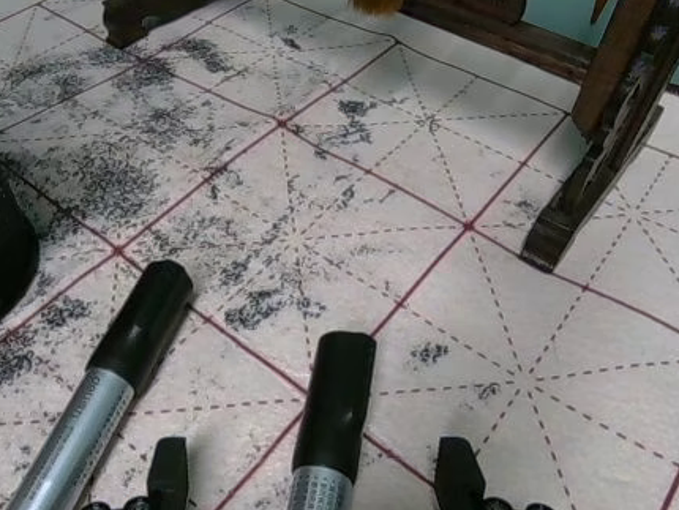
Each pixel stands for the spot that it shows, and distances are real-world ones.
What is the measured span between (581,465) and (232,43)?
26.9 centimetres

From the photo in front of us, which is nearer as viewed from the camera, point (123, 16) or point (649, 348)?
point (649, 348)

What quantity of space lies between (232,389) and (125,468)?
0.041 meters

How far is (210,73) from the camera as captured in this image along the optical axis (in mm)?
322

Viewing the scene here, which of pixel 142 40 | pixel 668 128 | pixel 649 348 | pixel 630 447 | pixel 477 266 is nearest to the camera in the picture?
pixel 630 447

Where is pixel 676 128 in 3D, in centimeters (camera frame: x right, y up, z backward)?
(15.8, 6.0, -30.7)

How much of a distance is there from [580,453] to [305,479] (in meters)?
0.087

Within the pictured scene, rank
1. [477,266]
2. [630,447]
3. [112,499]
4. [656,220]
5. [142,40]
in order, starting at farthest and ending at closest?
[142,40]
[656,220]
[477,266]
[630,447]
[112,499]

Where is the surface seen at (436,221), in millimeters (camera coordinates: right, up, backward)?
(39, 14, -259)

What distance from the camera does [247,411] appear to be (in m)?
0.199

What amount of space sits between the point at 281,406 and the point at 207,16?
255 mm

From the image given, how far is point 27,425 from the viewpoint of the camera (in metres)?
0.190

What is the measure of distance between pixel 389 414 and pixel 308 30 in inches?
9.39

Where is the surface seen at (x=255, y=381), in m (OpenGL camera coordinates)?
(-0.028, -0.042, -0.207)

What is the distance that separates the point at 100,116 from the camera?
29.4 centimetres

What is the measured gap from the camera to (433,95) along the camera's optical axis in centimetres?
31.8

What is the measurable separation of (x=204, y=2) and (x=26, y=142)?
14.8cm

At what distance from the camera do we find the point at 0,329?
213 millimetres

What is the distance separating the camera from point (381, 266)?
0.242 meters

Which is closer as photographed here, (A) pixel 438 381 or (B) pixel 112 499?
(B) pixel 112 499

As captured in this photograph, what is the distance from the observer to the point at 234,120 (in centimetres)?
29.6

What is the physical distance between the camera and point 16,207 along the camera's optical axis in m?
0.223

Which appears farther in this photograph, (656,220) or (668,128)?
(668,128)
